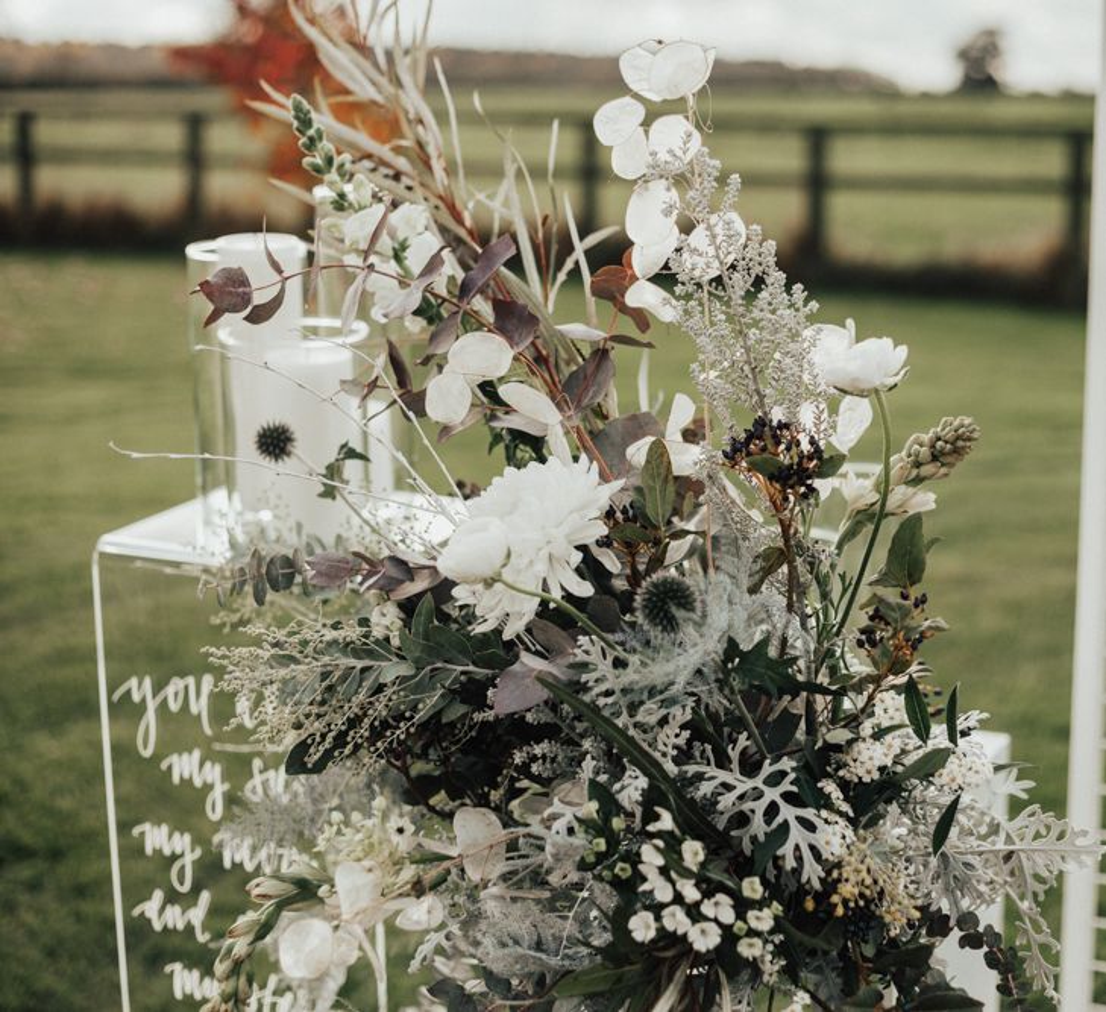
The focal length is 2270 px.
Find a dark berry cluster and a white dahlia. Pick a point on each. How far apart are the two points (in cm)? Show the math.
Dark berry cluster: at (783, 451), depth ≈ 127.0 cm
White dahlia: at (527, 539), depth ≈ 125.0 cm
Gap across the image ≈ 15.1 cm
Depth gap = 127.0 - 125.0 = 2.0 cm
Distance = sqrt(gap across the image^2 + depth gap^2) = sqrt(15.1^2 + 2.0^2) = 15.2 cm
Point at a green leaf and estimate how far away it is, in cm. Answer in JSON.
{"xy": [636, 759], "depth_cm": 125.7}
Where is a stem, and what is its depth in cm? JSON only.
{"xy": [877, 512], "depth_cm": 133.5}
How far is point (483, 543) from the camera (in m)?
1.228
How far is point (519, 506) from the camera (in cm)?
127.5
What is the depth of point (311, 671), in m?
1.391
